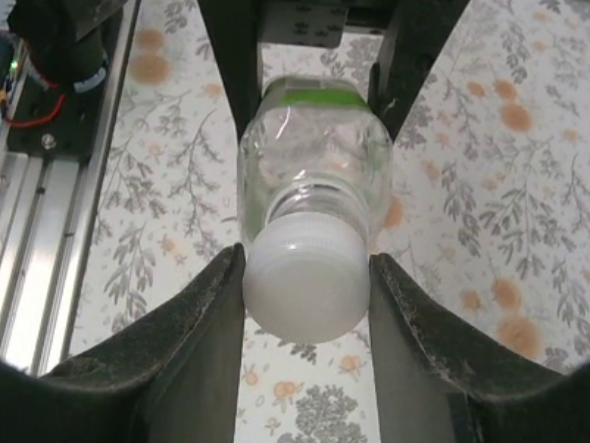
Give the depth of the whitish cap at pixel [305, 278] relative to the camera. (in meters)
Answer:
0.15 meters
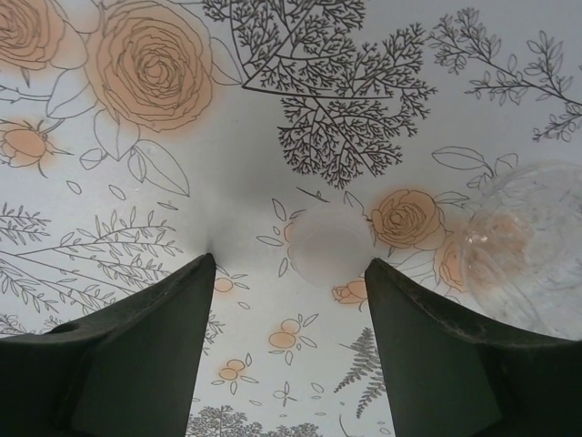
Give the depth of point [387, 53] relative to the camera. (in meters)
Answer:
0.11 meters
